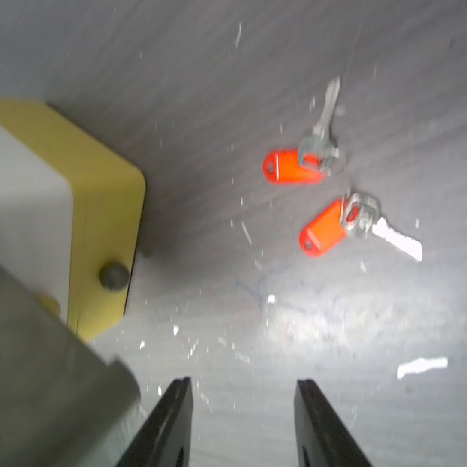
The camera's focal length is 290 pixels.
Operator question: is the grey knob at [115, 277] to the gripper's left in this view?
Yes.

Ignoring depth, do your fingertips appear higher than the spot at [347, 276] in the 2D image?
No.

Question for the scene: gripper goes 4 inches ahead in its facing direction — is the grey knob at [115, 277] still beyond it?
Yes.

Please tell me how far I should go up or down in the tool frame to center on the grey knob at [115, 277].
Down: 3.3 inches.

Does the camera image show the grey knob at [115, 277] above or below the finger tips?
Above.

